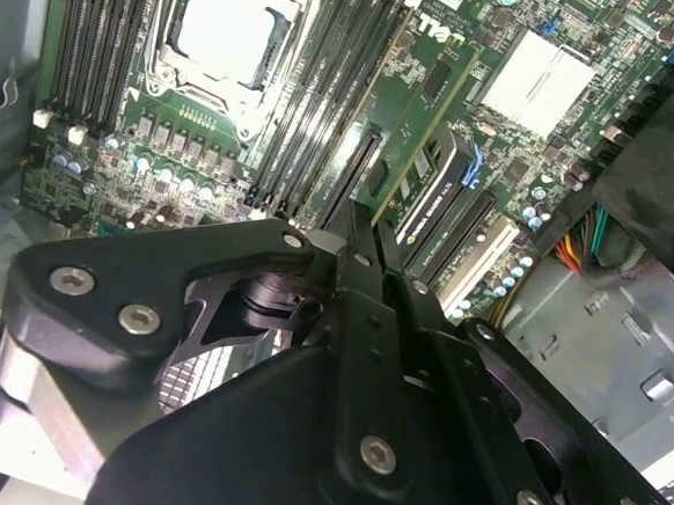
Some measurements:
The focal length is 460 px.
Along the optical axis, the spot at (79, 101) is offset behind the spot at (628, 448) by 5.9 centimetres.
Seen from the camera, the spot at (640, 500) lies at a depth of 8.7 centimetres.
The spot at (87, 348) lies at roughly 6.7 centimetres from the camera.
